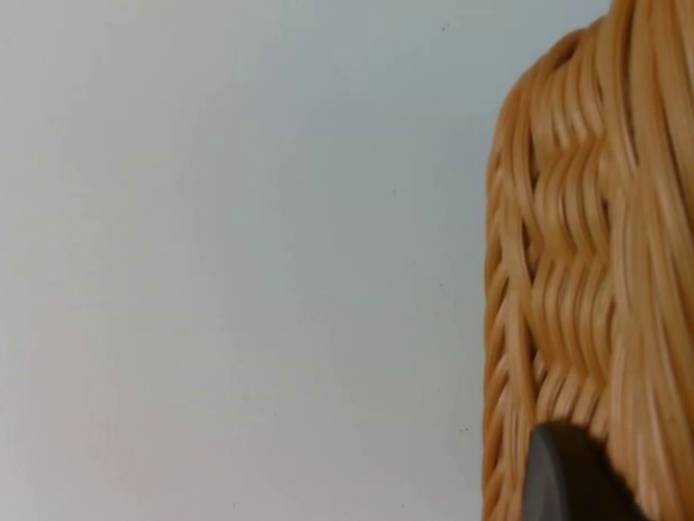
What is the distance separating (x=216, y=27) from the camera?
11.59 inches

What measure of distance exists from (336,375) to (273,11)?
160 millimetres

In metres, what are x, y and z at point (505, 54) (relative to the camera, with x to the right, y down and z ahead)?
(0.077, -0.101, 0.338)

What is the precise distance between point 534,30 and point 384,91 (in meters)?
0.092

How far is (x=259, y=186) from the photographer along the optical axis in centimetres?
28.6

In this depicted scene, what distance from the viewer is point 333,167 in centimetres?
29.8

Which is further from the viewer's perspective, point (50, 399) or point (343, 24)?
point (343, 24)

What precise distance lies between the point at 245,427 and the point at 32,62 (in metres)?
0.163

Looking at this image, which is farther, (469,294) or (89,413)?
(469,294)

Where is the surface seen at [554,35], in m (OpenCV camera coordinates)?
(0.105, -0.113, 0.349)

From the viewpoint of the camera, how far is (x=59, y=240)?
25.8 cm

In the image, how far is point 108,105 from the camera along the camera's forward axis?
0.898 feet

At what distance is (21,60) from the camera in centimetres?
26.7

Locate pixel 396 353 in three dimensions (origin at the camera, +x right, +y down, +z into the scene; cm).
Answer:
(2.1, 4.0, 28.9)

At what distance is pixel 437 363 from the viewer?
0.966 ft

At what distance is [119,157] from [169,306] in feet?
0.203

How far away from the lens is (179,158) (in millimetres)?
278

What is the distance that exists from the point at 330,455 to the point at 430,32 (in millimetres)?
198

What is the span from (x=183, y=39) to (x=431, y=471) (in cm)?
20.7

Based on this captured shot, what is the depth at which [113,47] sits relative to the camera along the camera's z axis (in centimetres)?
27.9
